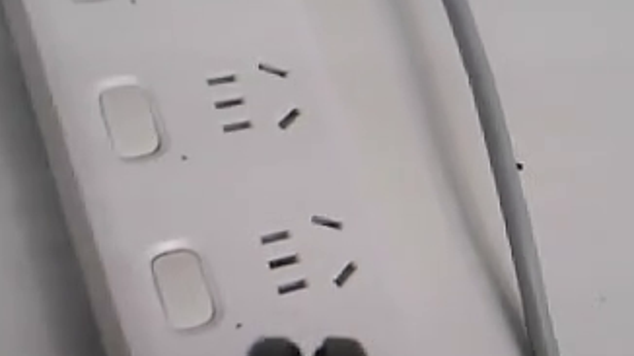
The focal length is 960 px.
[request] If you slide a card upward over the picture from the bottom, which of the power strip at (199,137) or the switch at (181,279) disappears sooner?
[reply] the switch
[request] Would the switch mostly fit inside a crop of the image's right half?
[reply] no
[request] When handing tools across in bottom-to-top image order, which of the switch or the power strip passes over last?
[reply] the power strip
